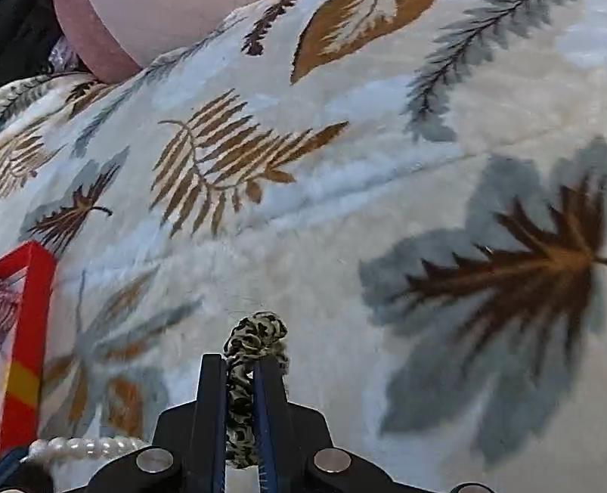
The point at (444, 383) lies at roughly 181 millimetres from the camera.
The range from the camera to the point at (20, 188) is 492 millimetres.
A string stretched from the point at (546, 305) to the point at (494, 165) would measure 83 millimetres.
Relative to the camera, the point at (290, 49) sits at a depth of 377 millimetres.
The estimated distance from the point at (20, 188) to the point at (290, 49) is 369 millimetres.
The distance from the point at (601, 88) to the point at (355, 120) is 159 millimetres.
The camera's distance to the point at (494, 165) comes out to 229 millimetres.
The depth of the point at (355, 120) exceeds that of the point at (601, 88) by 79 millimetres.
